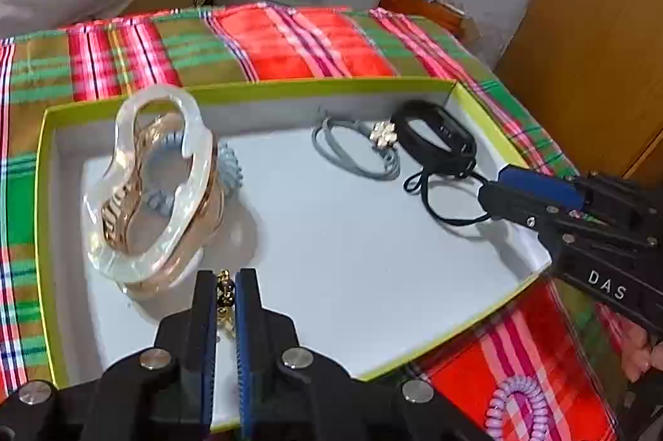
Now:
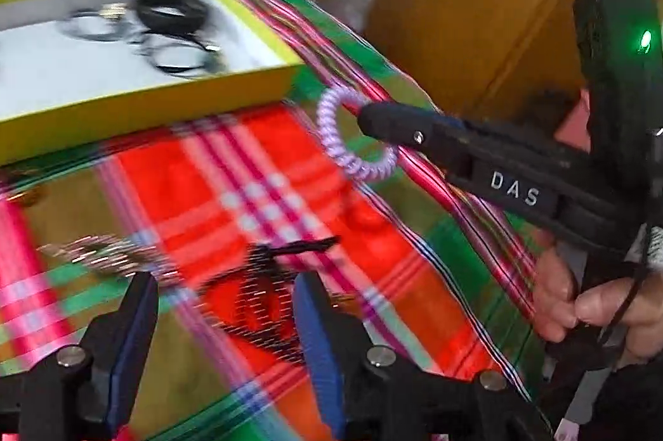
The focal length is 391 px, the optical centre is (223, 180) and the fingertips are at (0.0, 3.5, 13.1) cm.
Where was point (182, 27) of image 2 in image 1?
[455, 167]
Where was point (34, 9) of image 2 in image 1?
[280, 113]
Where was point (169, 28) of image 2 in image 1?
[442, 168]
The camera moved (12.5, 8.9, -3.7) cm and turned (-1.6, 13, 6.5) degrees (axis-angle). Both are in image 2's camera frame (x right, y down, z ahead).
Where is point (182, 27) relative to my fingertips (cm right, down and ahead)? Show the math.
Same point in image 1: (455, 167)
Lens distortion: too large to triangulate
Estimated depth ~ 28.2 cm
Right of the camera ~ -3.2 cm
Down from the camera ~ -11.7 cm
From the fingertips = (right, down, depth) - fingertips = (-3.2, -11.7, 28.2) - (0.0, 3.5, 13.1) = (-3.2, -15.2, 15.1) cm
Is that point where the fingertips would close? no
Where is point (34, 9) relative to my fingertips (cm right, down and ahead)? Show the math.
Same point in image 1: (280, 113)
Lens distortion: too large to triangulate
Estimated depth ~ 25.8 cm
Right of the camera ~ -14.8 cm
Down from the camera ~ -13.4 cm
From the fingertips = (right, down, depth) - fingertips = (-14.8, -13.4, 25.8) - (0.0, 3.5, 13.1) = (-14.8, -16.9, 12.7) cm
Is that point where the fingertips would close? no
